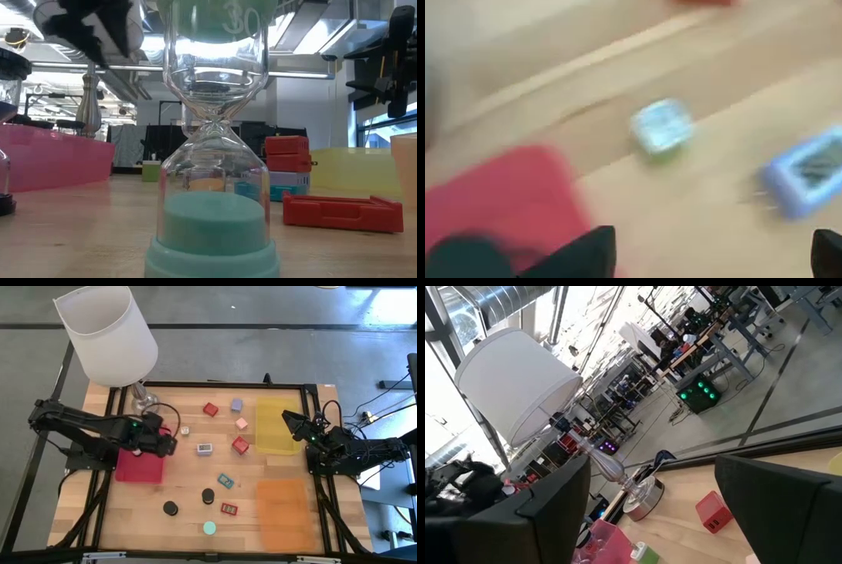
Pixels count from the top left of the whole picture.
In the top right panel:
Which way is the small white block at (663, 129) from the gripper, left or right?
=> left
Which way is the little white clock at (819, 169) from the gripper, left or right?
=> right
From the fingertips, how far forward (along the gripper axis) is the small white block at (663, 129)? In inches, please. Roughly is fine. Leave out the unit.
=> 7
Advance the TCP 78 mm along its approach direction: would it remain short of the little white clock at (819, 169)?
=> Yes.
